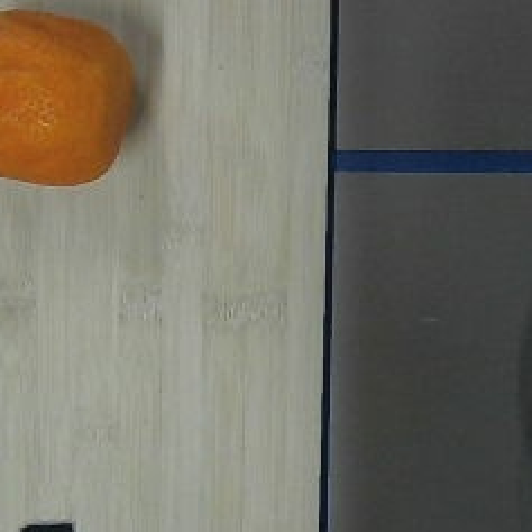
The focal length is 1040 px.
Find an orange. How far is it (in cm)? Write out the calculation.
Pixel: (37, 84)
Endpoints: (22, 178), (55, 13)
Size in the image = sqrt((55 - 22)^2 + (178 - 13)^2) = 168 px
Actual size ≈ 6.9 cm
Depth = focal length * actual size / size in the image = 1040 * 6.9 / 168 = 42.7 cm
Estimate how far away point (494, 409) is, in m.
0.49
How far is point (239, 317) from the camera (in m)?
0.48
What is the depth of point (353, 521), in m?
0.50
